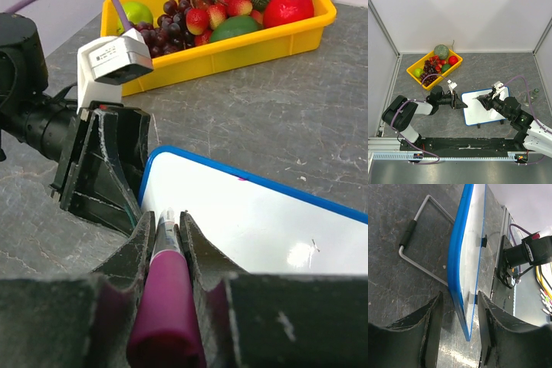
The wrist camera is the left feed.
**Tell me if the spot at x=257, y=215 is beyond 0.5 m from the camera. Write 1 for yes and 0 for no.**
0

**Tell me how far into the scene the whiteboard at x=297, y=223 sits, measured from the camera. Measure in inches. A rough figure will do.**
The camera is 9 in from the whiteboard at x=297, y=223.

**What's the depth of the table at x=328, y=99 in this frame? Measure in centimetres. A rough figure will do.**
Roughly 44 cm.

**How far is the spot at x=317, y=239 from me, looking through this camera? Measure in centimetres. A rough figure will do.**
21 cm, roughly.

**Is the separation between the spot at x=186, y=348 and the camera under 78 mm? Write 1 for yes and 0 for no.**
1

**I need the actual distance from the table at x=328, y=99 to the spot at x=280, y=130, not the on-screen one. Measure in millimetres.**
Around 87 mm, point to point.

